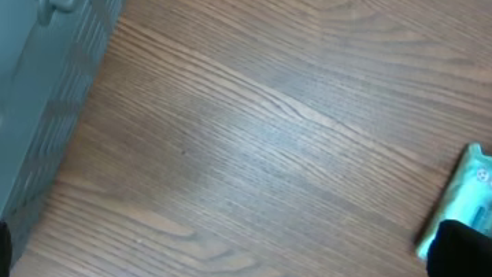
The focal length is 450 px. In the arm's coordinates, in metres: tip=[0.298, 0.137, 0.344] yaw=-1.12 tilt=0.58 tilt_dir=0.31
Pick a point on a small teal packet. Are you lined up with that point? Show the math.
Small teal packet: pixel (489, 199)
Where the gripper would land: (182, 157)
Error right in the picture ≈ 0.306 m
Error up in the picture ≈ -0.039 m
Picture right, in the arm's axes = (cos(yaw), sin(yaw)) = (cos(-1.12), sin(-1.12)) = (0.436, -0.900)
Picture up, in the arm's axes = (-sin(yaw), cos(yaw)) = (0.900, 0.436)
Move = error right · picture right + error up · picture up = 0.306 · (0.436, -0.900) + (-0.039) · (0.900, 0.436) = (0.098, -0.292) m
Target = tip + move = (0.298, 0.137) + (0.098, -0.292) = (0.396, -0.155) m
Distance to move = √(0.098² + (-0.292)²) = 0.308 m
Lined up (within 0.02 m)? 0.308 ≥ 0.02, so no
